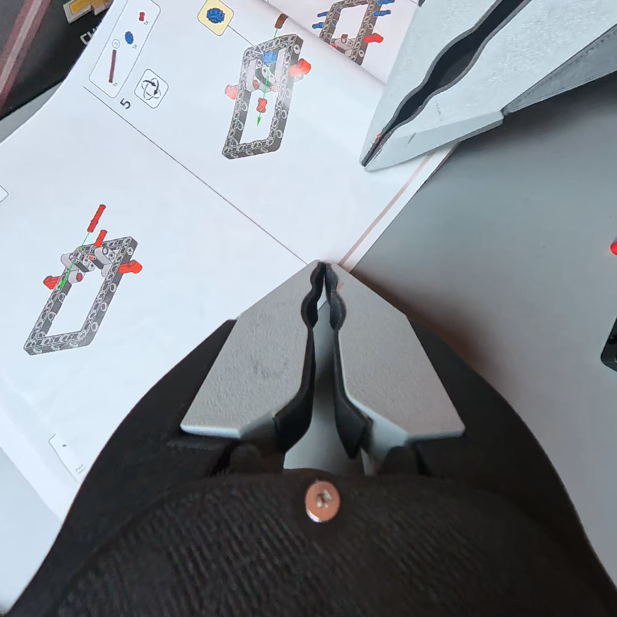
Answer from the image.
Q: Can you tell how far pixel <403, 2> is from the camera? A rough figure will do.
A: 7 inches
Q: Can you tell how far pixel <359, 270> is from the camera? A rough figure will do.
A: 6 inches
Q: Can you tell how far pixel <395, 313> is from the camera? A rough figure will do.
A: 4 inches
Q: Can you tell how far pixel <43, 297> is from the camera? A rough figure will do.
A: 6 inches
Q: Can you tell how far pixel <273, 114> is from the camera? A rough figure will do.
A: 6 inches
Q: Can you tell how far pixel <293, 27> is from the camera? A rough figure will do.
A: 6 inches
